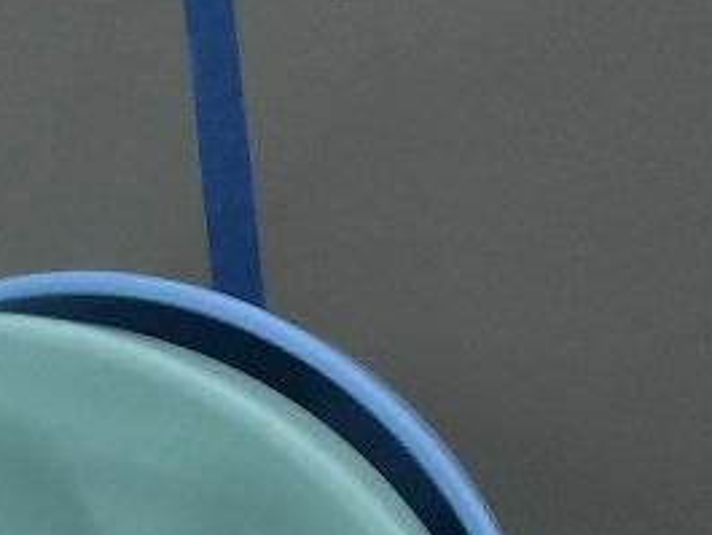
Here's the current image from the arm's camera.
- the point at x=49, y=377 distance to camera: 19 centimetres
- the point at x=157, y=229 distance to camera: 24 centimetres
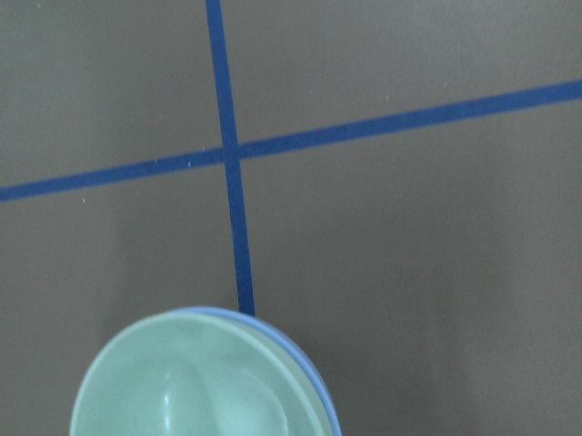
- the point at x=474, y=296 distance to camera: 23 centimetres
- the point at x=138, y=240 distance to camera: 27 centimetres
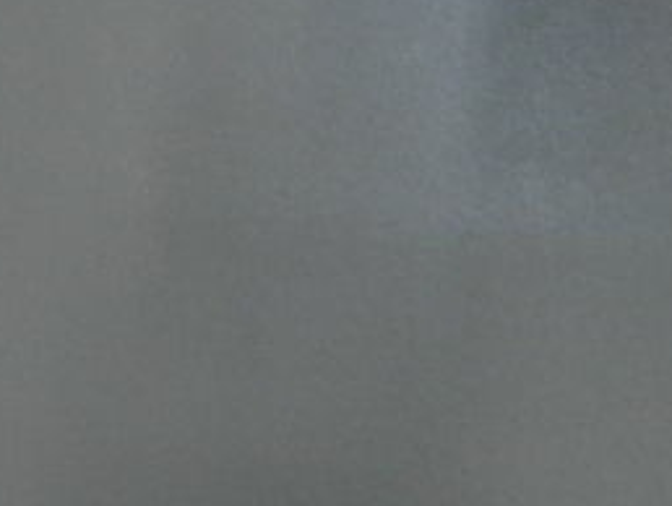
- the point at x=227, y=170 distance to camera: 39 centimetres
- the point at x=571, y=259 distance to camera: 38 centimetres
